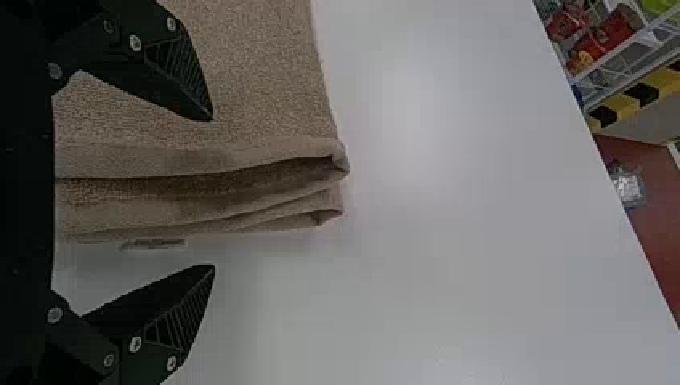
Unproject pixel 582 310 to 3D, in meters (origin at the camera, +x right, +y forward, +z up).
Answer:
(0.195, 0.283, -0.098)

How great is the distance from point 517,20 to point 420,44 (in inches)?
7.35

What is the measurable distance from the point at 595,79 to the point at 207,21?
154.1 centimetres

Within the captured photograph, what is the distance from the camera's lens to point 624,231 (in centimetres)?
34.7

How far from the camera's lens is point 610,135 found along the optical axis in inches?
81.57

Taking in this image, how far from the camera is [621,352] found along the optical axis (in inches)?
11.06

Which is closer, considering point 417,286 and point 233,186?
point 233,186

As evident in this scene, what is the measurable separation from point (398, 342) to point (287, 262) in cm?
8.4

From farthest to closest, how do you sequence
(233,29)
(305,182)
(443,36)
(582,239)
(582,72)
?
1. (582,72)
2. (443,36)
3. (582,239)
4. (233,29)
5. (305,182)

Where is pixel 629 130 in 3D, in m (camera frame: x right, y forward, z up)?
(1.657, 2.011, 0.351)

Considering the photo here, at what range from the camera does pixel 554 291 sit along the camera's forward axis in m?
0.28

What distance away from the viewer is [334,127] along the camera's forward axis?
24.6 centimetres

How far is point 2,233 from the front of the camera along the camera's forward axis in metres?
0.09

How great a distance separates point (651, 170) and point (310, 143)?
2.72 m

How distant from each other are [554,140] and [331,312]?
0.30m

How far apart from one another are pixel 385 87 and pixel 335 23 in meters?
0.07

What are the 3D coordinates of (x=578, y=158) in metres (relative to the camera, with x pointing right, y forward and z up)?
(0.246, 0.366, 0.035)

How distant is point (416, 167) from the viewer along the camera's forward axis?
275 millimetres

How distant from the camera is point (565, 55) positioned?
1396 mm

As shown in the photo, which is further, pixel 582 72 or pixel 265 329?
pixel 582 72

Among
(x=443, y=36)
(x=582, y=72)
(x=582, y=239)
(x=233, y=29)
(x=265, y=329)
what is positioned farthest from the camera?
(x=582, y=72)

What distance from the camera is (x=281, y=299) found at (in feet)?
0.65
